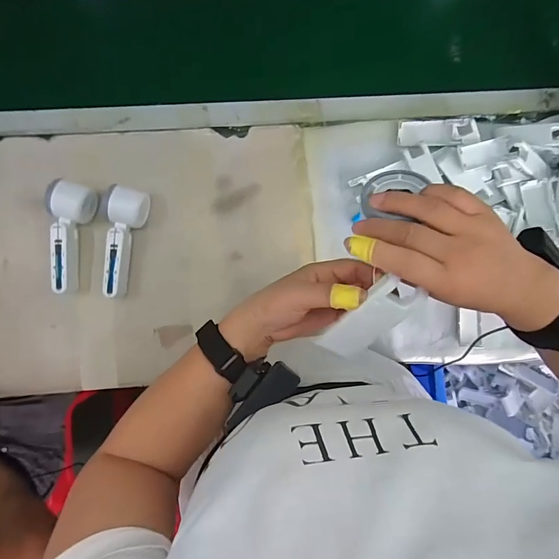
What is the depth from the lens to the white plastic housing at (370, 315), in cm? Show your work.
Edges: (334, 353), (407, 284)
True span parallel to the image plane ≈ 8.2 cm
Span in the image = √((407 − 334)² + (353 − 284)²) = 100 px
Focal length ≈ 380 px
Depth = focal length × true span ÷ span in the image = 380 × 8.2 ÷ 100 = 31.2 cm
